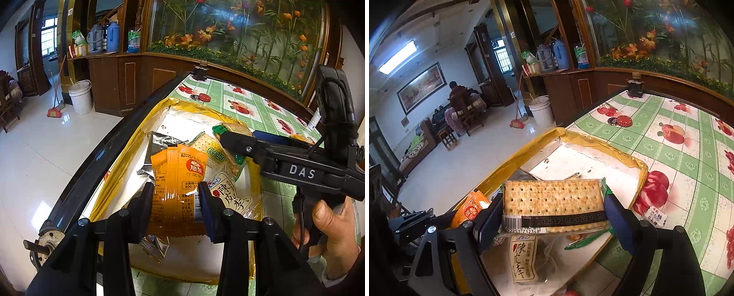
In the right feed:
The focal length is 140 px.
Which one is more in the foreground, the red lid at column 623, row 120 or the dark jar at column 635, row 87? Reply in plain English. Checking the red lid at column 623, row 120 against the dark jar at column 635, row 87, the one with less depth is the red lid.
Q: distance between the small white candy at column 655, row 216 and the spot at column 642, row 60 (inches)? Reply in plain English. The small white candy at column 655, row 216 and the spot at column 642, row 60 sit about 47.2in from each other.
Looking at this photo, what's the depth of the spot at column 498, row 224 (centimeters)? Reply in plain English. The spot at column 498, row 224 has a depth from the camera of 8.5cm.
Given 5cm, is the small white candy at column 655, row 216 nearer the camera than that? no
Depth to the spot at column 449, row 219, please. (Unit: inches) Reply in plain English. Looking through the camera, the spot at column 449, row 219 is about 4.8in away.
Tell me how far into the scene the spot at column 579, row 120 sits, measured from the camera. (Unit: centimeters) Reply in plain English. The z-distance from the camera to the spot at column 579, row 120 is 32.8cm.
